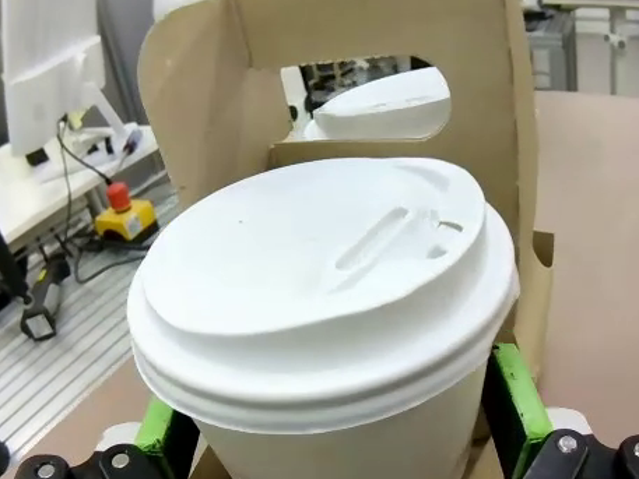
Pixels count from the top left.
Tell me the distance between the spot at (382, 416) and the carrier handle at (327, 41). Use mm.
roughly 130 mm
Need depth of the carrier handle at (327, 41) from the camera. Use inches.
roughly 6.5 in
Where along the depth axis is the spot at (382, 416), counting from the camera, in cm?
roughly 7.6 cm
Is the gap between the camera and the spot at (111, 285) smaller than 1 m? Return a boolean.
true
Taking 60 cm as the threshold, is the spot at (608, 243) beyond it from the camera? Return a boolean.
false
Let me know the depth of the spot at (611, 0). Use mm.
roughly 1430 mm
